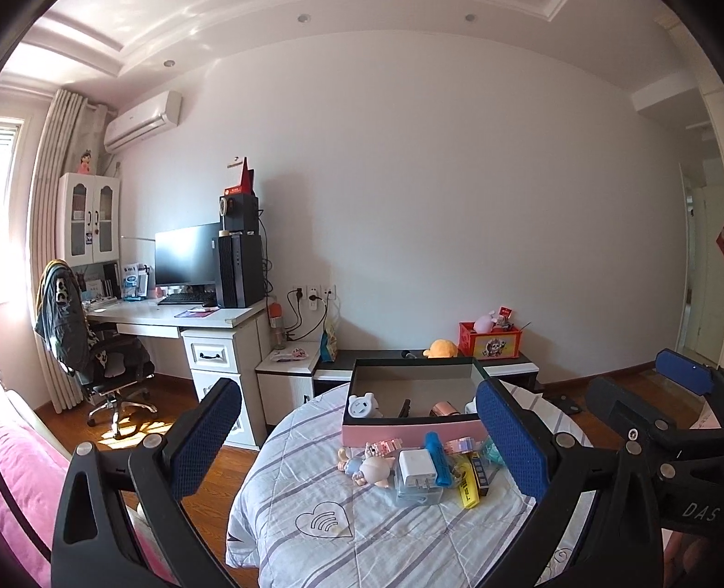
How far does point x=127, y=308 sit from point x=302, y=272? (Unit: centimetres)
about 122.1 cm
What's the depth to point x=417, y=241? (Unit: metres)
about 1.557 m
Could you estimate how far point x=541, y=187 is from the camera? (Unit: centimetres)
about 145.7 cm
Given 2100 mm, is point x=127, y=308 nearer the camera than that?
yes
